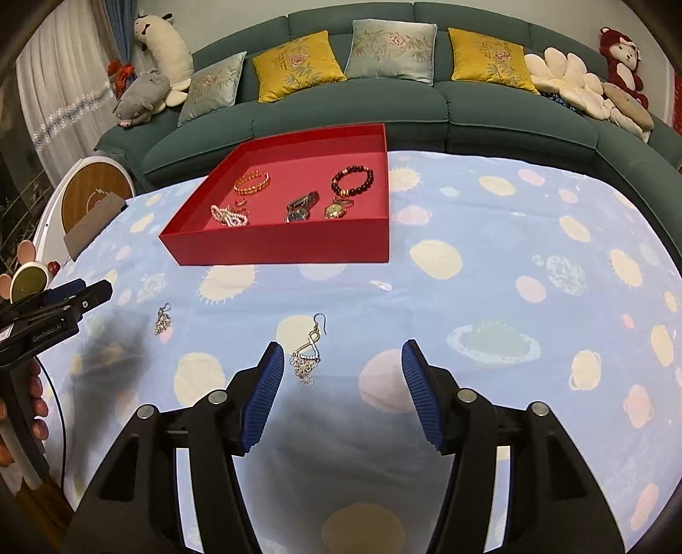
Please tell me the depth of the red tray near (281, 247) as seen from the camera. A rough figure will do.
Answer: 23 centimetres.
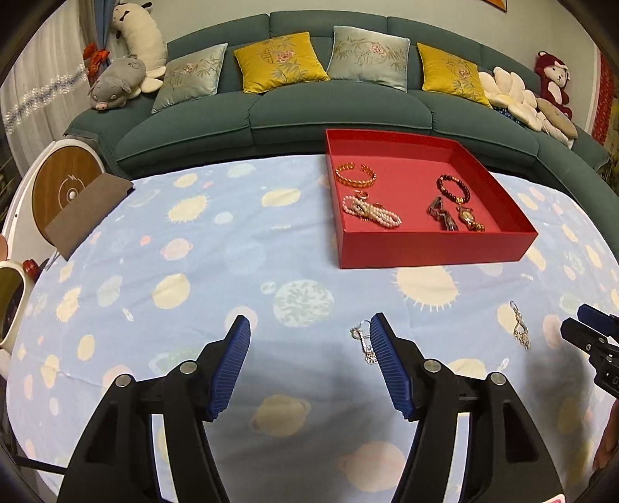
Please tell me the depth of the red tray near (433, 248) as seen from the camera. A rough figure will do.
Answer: 20 centimetres.
